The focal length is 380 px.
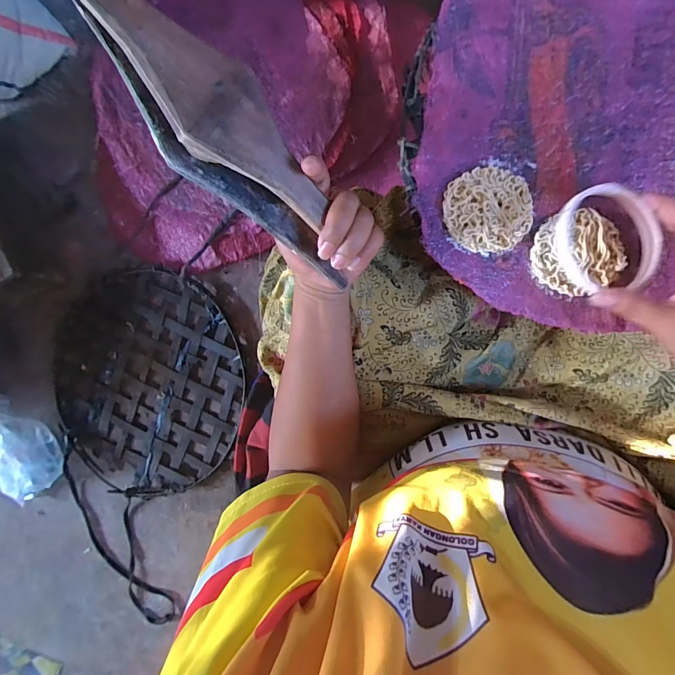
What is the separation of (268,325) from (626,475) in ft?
1.27

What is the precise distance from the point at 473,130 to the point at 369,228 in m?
0.17

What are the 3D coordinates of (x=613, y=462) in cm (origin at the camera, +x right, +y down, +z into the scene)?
(26.4, 12.0, 36.0)

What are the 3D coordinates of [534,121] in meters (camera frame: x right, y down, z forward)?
(0.179, -0.196, 0.342)

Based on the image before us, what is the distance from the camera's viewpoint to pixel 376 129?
0.55 m

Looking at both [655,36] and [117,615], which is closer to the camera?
[655,36]

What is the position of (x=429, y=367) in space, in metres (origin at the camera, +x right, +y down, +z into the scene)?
(0.095, 0.031, 0.389)

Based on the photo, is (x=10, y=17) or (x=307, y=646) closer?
(x=307, y=646)

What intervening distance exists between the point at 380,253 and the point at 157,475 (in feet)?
1.78

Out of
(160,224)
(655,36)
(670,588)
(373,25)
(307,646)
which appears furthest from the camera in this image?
(160,224)

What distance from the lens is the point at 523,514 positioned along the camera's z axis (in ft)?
0.80

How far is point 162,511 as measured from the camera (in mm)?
650

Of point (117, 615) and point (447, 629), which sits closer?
point (447, 629)

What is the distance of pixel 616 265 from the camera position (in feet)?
1.08

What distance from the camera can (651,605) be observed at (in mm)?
196

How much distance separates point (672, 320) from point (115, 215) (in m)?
0.72

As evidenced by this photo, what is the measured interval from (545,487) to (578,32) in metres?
0.39

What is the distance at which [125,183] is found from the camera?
60.2cm

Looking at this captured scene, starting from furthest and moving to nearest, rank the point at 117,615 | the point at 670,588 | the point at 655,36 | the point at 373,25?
the point at 117,615, the point at 373,25, the point at 655,36, the point at 670,588

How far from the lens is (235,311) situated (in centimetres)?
61.4

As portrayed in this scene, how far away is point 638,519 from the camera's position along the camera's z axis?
238 mm

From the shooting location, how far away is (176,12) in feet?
1.84

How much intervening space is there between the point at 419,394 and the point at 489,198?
0.20 meters
